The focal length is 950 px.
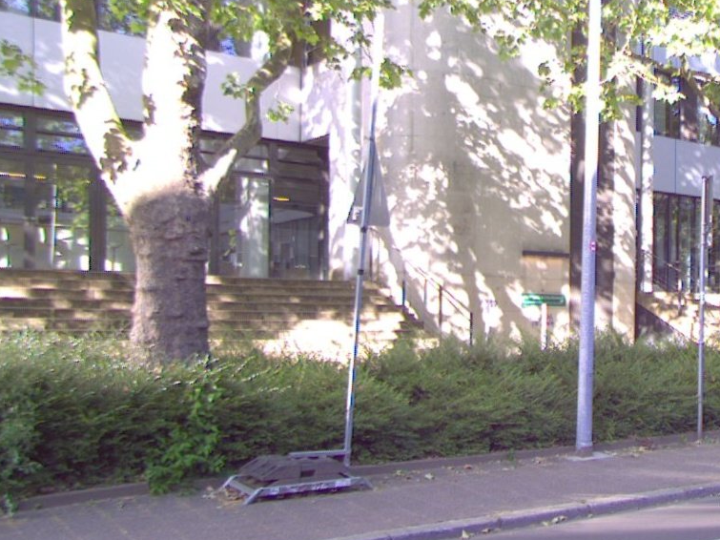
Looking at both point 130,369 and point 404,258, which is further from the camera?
point 404,258

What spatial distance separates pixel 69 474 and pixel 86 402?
22.9 inches

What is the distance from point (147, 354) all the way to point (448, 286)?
10.9 m

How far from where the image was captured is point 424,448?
9.60m

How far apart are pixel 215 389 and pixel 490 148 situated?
12359 millimetres

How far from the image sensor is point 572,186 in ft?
68.3

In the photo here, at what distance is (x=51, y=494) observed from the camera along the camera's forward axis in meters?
7.84

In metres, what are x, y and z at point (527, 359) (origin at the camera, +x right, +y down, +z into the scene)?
(2.19, 1.12, 12.28)

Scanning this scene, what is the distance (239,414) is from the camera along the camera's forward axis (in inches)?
339

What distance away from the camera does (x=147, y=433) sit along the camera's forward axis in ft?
27.8

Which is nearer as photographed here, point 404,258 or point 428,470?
point 428,470

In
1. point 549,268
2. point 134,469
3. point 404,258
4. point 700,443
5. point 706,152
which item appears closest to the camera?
point 134,469

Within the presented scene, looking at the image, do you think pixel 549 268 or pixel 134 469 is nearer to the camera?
pixel 134 469

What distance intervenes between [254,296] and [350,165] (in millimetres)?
3522

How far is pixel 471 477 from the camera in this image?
8868mm

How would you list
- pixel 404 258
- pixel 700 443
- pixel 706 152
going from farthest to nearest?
pixel 706 152
pixel 404 258
pixel 700 443

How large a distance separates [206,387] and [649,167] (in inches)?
675

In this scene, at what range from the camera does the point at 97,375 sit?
355 inches

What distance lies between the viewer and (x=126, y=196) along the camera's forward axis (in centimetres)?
921

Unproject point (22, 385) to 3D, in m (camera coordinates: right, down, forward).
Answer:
(-2.47, 0.85, 7.80)

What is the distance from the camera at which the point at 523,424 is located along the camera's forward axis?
400 inches

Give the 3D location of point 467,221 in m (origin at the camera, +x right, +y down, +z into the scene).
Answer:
(2.20, -0.96, 19.39)

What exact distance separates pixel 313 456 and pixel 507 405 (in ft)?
8.36
